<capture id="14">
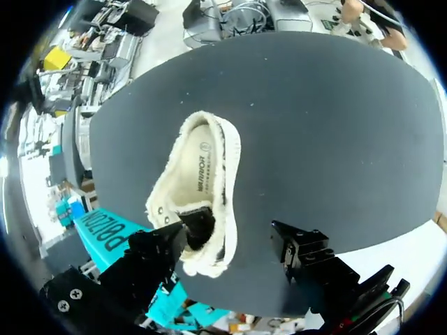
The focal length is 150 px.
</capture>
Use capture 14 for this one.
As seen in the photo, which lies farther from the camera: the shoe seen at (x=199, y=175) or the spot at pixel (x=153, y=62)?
the spot at pixel (x=153, y=62)

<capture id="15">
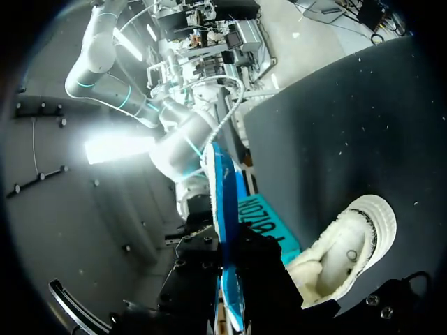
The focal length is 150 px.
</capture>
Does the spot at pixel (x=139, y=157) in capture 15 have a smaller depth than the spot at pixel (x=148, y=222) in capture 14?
no

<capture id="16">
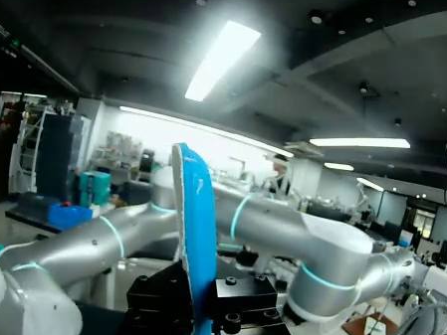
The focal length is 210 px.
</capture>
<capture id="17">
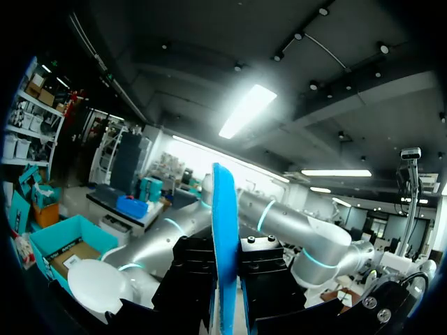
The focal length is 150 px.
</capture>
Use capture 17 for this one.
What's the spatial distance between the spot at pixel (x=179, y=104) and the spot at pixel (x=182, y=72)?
56.8 in

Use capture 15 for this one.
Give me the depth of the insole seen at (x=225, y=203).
3.4 in

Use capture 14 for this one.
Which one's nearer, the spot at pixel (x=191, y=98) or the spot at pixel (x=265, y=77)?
the spot at pixel (x=265, y=77)

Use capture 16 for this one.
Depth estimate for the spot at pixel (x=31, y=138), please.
111.3 in

